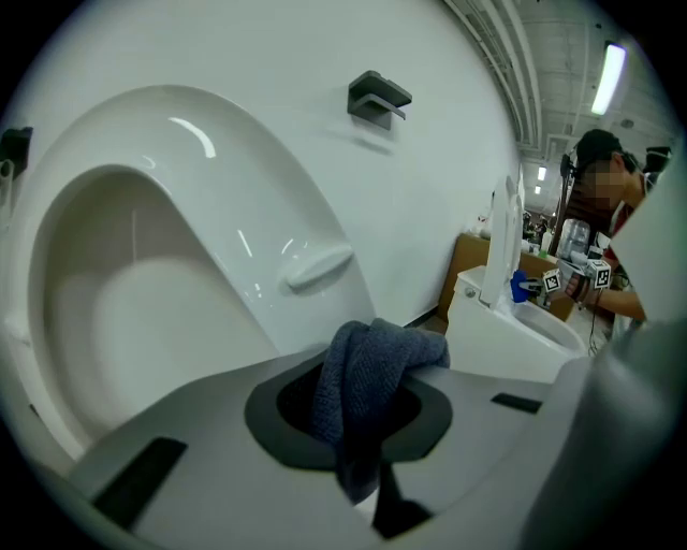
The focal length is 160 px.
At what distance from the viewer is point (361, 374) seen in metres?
0.071

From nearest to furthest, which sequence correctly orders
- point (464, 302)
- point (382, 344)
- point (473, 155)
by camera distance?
point (382, 344) → point (464, 302) → point (473, 155)

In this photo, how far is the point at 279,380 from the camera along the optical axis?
0.066 metres

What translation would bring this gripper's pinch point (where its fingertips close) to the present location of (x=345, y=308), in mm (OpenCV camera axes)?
(-6, -21, 27)

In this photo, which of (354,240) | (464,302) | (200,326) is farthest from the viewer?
(464,302)

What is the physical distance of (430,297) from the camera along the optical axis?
100.9 cm

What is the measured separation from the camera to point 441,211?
734mm

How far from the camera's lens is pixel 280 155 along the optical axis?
0.315 metres

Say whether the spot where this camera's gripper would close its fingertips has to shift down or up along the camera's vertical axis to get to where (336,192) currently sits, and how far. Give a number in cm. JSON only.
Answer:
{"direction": "up", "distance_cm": 27.1}

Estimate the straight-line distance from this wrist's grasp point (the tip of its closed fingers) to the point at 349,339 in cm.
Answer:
2.6

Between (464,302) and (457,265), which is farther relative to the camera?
(457,265)

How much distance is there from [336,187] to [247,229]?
38.1 cm

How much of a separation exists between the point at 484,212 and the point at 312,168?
3.918 ft

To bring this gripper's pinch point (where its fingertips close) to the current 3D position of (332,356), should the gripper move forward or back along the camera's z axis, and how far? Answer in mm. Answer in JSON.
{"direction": "back", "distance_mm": 28}

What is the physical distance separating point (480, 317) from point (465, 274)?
21.0 centimetres

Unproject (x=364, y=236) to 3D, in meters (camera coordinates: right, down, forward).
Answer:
(0.071, -0.116, 0.528)

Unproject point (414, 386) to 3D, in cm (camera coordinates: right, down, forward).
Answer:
(3.3, 5.3, 6.2)

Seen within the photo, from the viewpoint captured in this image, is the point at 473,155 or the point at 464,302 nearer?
the point at 464,302

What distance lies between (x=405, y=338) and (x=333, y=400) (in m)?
0.048

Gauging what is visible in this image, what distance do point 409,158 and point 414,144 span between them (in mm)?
72

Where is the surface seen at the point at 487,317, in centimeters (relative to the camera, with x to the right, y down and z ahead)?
(60.2, 19.1, 52.8)

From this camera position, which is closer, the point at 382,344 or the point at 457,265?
the point at 382,344

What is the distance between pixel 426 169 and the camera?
1.887 feet

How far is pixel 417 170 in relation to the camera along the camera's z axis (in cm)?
54.9

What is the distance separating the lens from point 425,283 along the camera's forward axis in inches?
34.87

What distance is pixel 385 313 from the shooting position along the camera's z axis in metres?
0.769

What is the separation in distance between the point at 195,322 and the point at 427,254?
3.183ft
